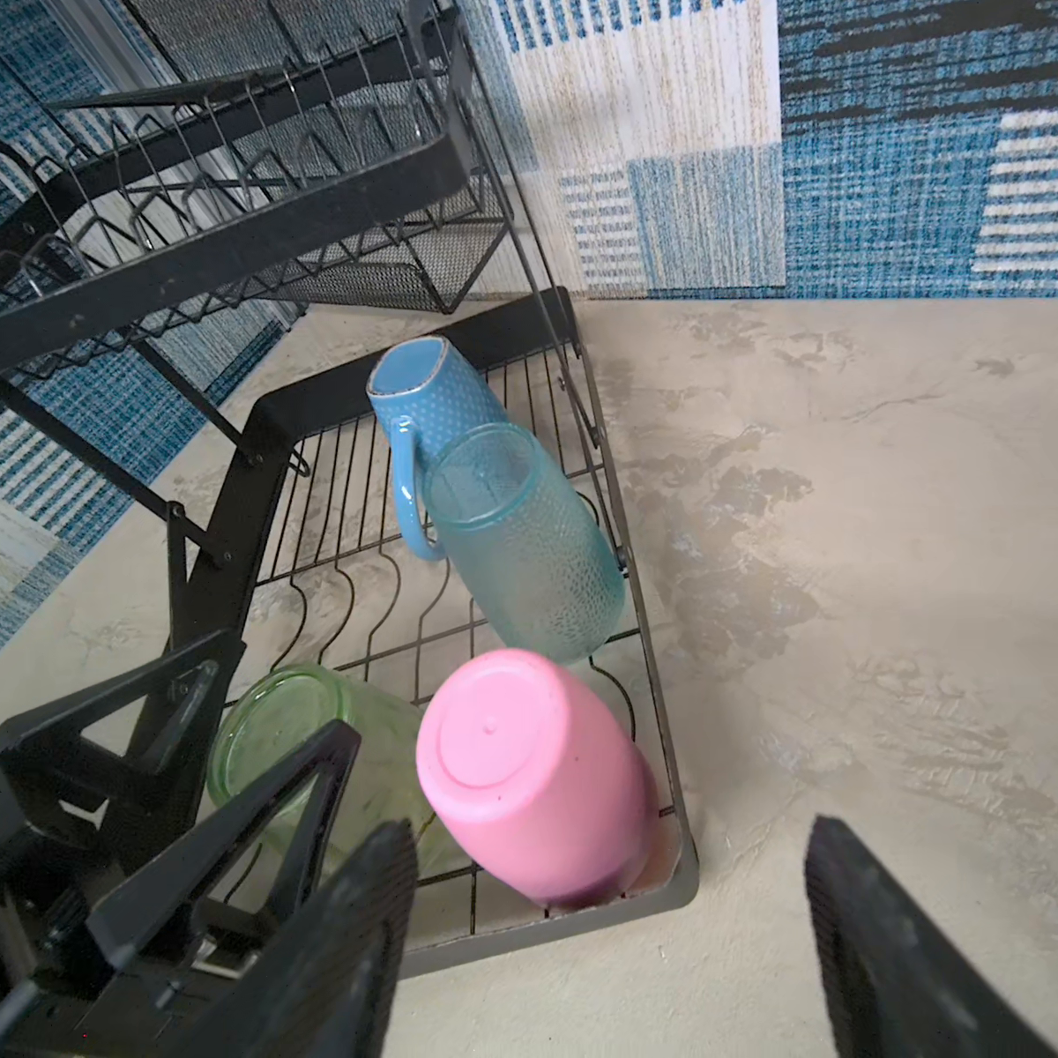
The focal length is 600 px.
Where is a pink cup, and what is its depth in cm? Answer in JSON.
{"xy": [535, 778], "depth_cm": 20.1}
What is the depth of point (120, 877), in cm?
20.4
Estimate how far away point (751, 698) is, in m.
0.32
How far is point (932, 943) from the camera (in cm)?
7.0
